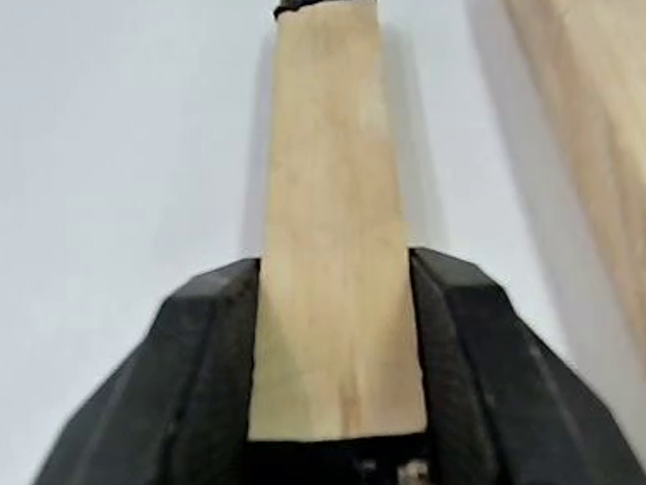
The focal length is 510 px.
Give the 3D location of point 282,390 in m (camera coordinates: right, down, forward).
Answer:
(-0.006, 0.024, 0.081)

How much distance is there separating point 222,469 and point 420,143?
0.09 metres

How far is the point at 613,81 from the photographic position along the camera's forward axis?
105 mm

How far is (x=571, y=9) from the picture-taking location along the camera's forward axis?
0.395 feet

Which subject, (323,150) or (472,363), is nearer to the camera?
(472,363)

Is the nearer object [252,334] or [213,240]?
[252,334]

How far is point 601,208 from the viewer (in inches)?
4.20

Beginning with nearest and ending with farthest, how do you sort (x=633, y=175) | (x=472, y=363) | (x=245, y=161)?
(x=472, y=363), (x=633, y=175), (x=245, y=161)

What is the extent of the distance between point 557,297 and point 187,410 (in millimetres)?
80

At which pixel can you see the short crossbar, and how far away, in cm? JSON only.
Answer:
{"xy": [328, 153], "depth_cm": 10.8}

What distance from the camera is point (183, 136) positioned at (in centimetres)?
13.5

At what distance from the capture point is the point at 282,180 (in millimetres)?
104

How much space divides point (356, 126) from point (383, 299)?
0.04m

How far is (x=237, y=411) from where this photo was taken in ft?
0.24

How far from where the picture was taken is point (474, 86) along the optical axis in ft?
0.47

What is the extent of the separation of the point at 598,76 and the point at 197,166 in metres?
0.09

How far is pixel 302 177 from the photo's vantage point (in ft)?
0.34

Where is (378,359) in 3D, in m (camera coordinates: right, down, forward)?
(0.009, 0.019, 0.083)
